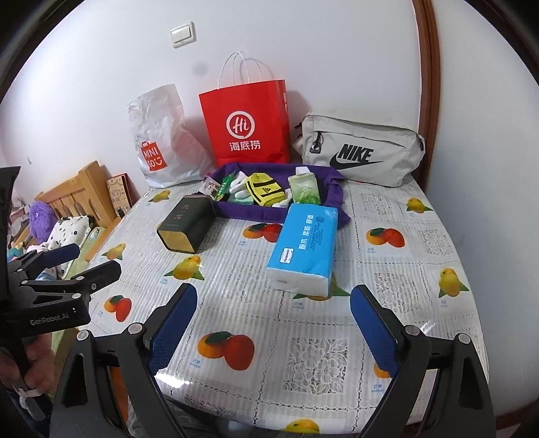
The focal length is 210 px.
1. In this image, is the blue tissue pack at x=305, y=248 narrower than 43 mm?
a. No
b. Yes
a. No
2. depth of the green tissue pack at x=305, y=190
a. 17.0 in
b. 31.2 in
a. 17.0 in
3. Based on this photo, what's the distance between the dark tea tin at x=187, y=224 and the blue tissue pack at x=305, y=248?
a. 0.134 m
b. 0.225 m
b. 0.225 m
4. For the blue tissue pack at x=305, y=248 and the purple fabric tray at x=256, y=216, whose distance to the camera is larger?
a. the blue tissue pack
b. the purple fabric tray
b. the purple fabric tray
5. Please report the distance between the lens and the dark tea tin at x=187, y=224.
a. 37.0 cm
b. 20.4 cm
a. 37.0 cm
